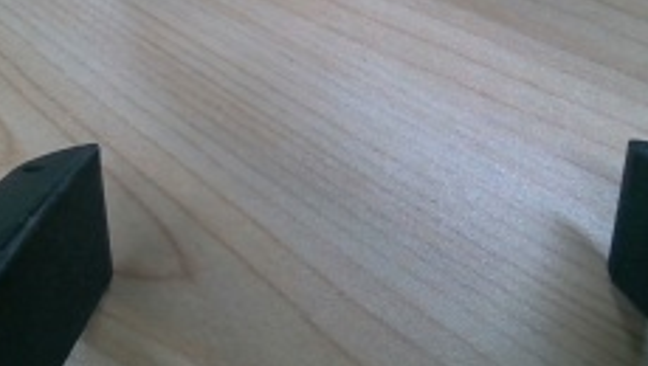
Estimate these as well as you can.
[request] distance from camera to point (x=356, y=164)?
[reply] Depth: 8.5 cm.
[request] What's the spatial distance between point (x=353, y=282) and point (x=502, y=94)?
[reply] Best guess: 3.6 cm.
[request] Where along the depth axis is point (x=198, y=170), counting from the camera?
[reply] That's 8.4 cm.
[request] i need the depth for point (x=252, y=187)
[reply] 8.3 cm or so.
[request] Could you tell me how far apart point (x=252, y=187) and point (x=198, y=170) really are?
[reply] About 0.8 cm.
[request] When you look at this photo, can you tell me which of the two, point (x=46, y=232) or point (x=502, y=94), is positioned farther away from the camera that took it?
[reply] Point (x=502, y=94) is further away.
[request] Give the depth of point (x=353, y=282) relative to the camera.
[reply] Looks like 7.9 cm.
[request] What's the depth of point (x=483, y=192) in this frame?
[reply] Its depth is about 8.4 cm.
